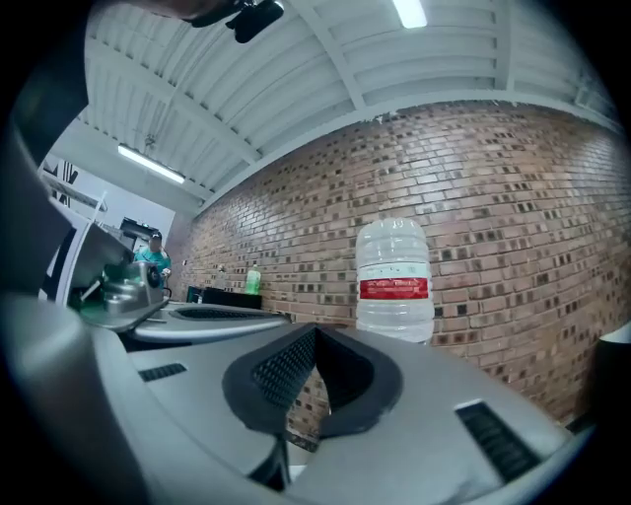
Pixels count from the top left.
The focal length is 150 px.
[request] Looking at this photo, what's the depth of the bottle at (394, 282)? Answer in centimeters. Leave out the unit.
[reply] 35.5
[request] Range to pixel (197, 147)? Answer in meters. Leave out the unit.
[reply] 1.569
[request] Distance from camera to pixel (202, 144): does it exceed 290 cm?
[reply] no
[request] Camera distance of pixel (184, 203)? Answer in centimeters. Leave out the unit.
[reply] 244.6
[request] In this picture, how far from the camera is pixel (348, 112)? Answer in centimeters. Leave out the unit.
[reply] 113.6
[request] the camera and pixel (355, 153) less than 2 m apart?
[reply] yes
